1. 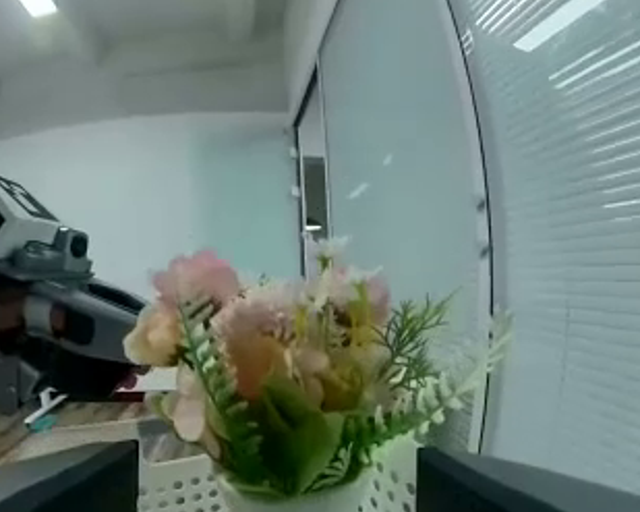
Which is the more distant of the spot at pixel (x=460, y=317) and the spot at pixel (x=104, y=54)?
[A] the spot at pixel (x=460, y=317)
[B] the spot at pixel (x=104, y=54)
[B]
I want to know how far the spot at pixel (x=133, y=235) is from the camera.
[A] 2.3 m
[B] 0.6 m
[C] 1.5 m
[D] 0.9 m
[A]
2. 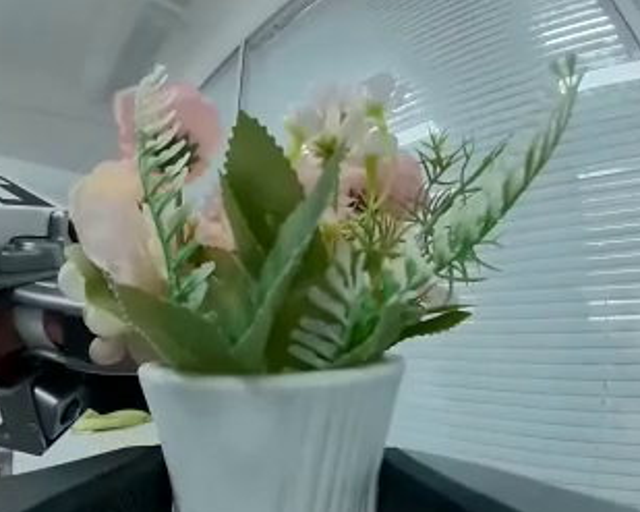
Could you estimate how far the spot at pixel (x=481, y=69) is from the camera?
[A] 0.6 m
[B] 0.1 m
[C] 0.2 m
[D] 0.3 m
[A]
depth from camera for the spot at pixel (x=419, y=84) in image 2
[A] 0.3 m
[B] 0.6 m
[B]
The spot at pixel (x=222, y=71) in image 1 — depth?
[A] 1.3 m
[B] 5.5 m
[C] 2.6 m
[C]
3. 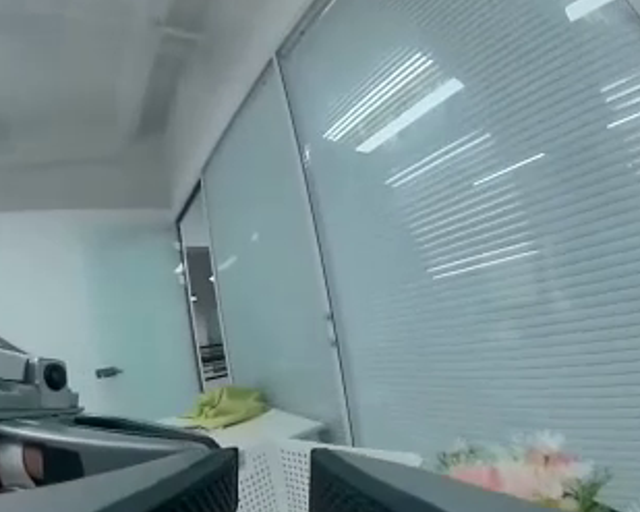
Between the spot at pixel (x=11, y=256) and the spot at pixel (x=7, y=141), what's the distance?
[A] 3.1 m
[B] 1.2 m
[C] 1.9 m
[B]
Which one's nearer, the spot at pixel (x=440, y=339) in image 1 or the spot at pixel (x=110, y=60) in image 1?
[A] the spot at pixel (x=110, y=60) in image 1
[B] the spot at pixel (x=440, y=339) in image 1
[B]
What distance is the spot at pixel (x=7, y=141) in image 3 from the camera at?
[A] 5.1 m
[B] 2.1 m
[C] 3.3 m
[B]
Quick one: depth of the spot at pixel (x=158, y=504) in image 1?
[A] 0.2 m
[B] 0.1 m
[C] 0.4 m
[A]
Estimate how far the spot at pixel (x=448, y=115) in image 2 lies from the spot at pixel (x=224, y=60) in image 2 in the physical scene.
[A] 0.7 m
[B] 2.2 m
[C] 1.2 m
[C]
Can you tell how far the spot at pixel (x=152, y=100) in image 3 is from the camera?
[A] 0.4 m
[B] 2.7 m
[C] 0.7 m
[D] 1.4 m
[B]
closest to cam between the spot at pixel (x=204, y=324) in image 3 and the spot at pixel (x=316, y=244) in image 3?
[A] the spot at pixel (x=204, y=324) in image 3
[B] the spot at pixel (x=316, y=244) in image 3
[B]
